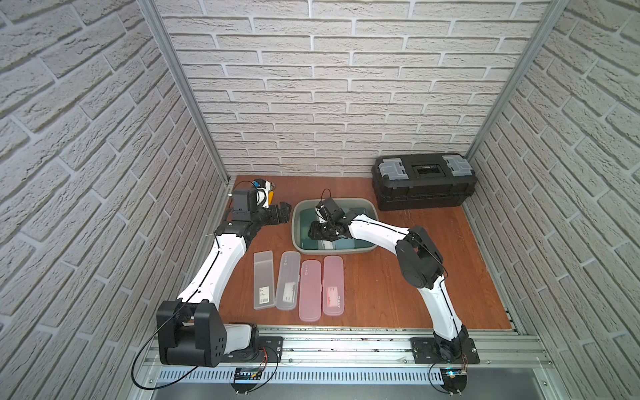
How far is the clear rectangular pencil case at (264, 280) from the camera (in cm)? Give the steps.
Physical span ≈ 20.9 cm
Edge pixels: (264, 251), (264, 308)
Span in pixels = 308 - 251 = 57 px
Focal length ≈ 240 px
Distance from the camera = focal length × physical span / span in pixels = 240 × 20.9 / 57 = 88.0 cm
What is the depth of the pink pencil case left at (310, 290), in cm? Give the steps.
Physical span ≈ 22.0 cm
Edge pixels: (310, 259), (310, 322)
Span in pixels = 322 - 259 = 63 px
Distance from the camera = focal length × physical span / span in pixels = 240 × 22.0 / 63 = 83.8 cm
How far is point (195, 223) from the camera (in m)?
1.00
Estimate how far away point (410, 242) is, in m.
0.61
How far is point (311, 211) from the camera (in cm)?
107.9
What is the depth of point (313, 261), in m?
0.95
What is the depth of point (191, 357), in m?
0.41
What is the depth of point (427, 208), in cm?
111.8
